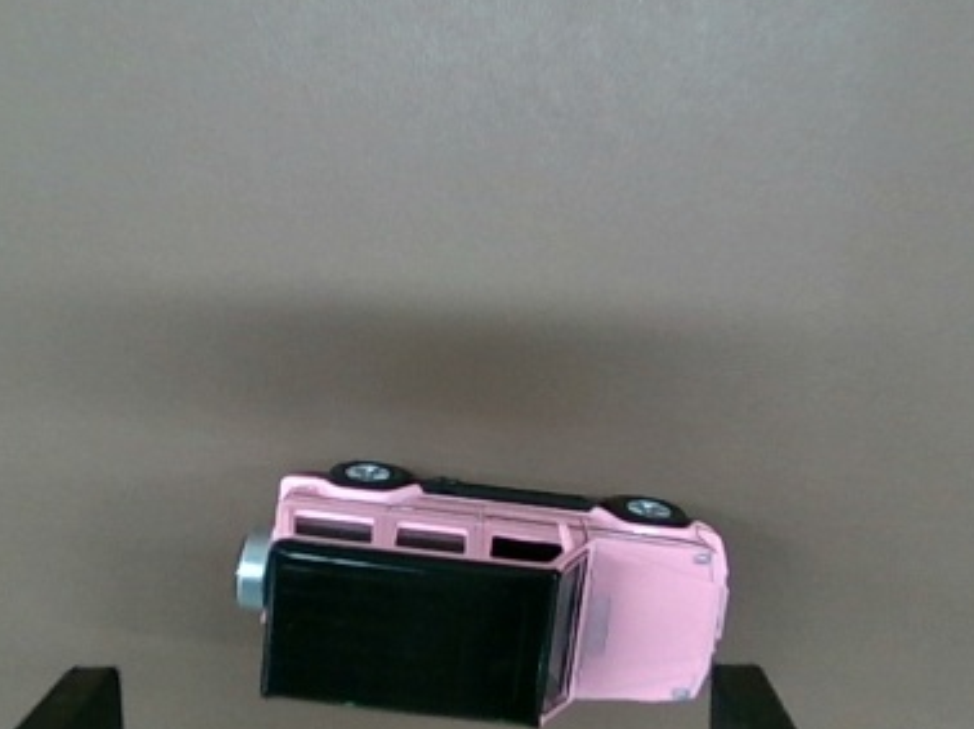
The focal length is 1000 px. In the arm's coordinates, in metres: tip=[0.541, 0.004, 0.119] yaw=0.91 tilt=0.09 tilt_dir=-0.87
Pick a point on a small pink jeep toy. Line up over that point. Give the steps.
Small pink jeep toy: at (436, 596)
Spot straight below the gripper: (454, 445)
Error right in the image ≈ -0.002 m
Error up in the image ≈ -0.023 m
Image right, in the arm's axes = (cos(yaw), sin(yaw)) = (cos(0.91), sin(0.91)) = (0.614, 0.790)
Image up, in the arm's axes = (-sin(yaw), cos(yaw)) = (-0.790, 0.614)
Move = error right × image right + error up × image up = -0.002 × (0.614, 0.790) + (-0.023) × (-0.790, 0.614) = (0.017, -0.016) m
New position = tip + move = (0.541, 0.004) + (0.017, -0.016) = (0.558, -0.012) m
Length of the move = √(0.017² + (-0.016)²) = 0.023 m
Lined up before moving (within 0.02 m)? 0.023 ≥ 0.02, so no
